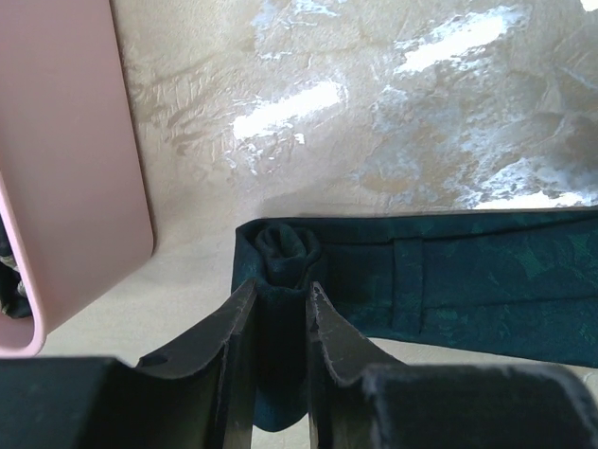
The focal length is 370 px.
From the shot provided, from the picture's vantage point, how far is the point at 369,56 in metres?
0.157

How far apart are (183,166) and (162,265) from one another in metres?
0.067

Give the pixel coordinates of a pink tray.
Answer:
[71,167]

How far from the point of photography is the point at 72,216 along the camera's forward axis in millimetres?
163

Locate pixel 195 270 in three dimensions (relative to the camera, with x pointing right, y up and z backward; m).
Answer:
(-0.063, -0.028, -0.223)

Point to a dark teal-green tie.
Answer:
[487,278]

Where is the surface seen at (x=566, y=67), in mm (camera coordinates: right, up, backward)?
(100, 59, -136)

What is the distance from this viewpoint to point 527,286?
0.159 meters

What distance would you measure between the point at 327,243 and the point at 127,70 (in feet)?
0.461

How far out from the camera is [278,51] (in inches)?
6.64

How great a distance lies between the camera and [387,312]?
178 millimetres

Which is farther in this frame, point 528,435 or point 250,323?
point 250,323

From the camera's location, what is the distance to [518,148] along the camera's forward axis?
0.149m

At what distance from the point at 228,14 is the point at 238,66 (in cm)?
2.3

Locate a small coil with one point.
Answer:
[285,245]

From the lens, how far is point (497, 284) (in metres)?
0.162

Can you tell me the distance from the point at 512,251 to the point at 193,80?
171 mm

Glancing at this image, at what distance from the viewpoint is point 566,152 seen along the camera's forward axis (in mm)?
144

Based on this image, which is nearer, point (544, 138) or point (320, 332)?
point (320, 332)

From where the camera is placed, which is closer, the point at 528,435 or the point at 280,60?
the point at 528,435
